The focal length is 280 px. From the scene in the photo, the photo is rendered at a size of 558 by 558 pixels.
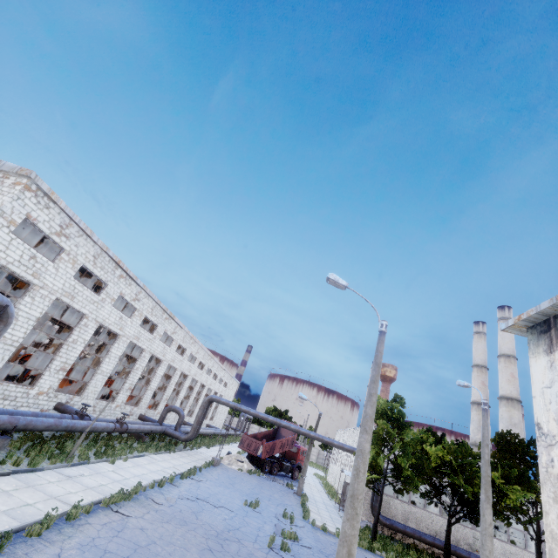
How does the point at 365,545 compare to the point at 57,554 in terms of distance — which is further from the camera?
the point at 365,545

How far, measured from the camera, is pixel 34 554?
688 centimetres

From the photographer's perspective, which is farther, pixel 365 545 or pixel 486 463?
pixel 365 545

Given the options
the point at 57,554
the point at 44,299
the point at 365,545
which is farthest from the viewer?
the point at 365,545

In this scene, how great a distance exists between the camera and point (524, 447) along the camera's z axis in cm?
2078

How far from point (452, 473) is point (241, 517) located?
48.7 feet

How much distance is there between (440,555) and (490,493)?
1804cm

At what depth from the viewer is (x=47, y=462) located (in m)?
12.4

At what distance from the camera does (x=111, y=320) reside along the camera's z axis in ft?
72.4

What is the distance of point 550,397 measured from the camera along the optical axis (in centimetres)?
764

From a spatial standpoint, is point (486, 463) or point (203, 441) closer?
point (486, 463)

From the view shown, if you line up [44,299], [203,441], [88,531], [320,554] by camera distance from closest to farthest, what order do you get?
1. [88,531]
2. [320,554]
3. [44,299]
4. [203,441]

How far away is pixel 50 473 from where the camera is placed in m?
11.4

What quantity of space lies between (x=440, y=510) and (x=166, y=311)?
3114cm

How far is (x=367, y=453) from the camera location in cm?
808

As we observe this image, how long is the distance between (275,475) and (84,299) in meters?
28.0

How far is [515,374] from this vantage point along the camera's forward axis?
3991 centimetres

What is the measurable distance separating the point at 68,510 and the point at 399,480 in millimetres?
20262

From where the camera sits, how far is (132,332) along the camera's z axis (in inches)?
986

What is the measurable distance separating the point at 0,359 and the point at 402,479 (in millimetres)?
26291

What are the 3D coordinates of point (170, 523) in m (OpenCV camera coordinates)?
(-4.33, 9.74, 11.12)

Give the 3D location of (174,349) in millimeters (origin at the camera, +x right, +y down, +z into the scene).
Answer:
(-12440, 8380, 33312)

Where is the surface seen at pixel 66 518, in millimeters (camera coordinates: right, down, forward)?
(-6628, 7472, 8711)
